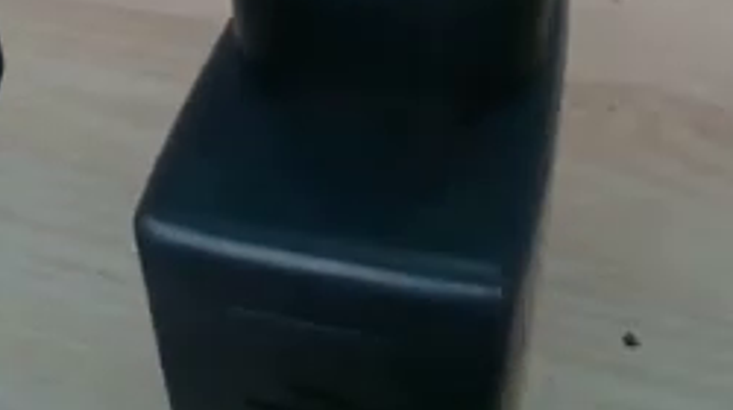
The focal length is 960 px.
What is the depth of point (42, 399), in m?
0.184
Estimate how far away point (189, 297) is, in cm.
8.3
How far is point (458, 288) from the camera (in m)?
0.075
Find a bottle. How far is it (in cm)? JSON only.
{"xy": [344, 206], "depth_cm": 8.0}
